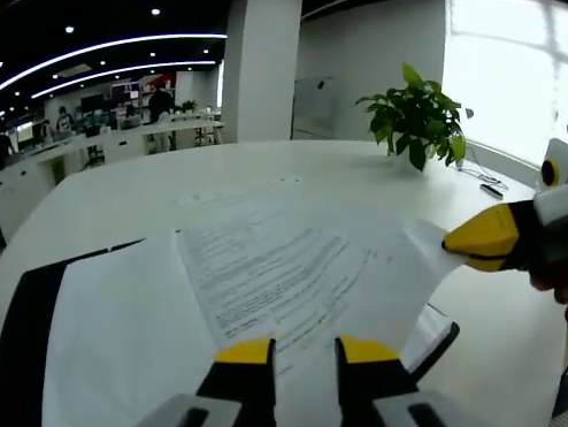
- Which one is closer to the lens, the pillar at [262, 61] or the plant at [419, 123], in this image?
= plant
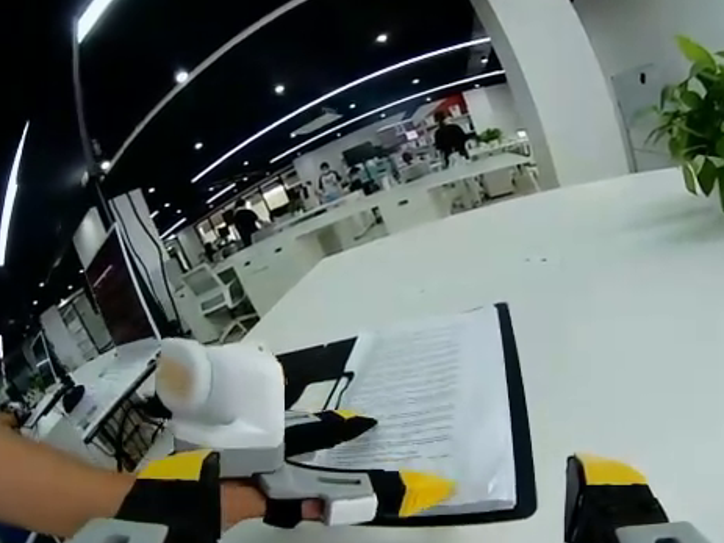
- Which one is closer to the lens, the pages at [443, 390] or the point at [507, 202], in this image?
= pages at [443, 390]
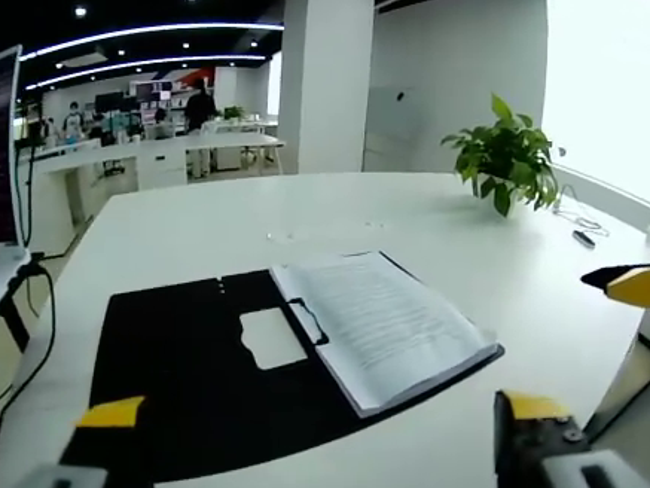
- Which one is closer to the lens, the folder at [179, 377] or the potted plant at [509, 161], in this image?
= folder
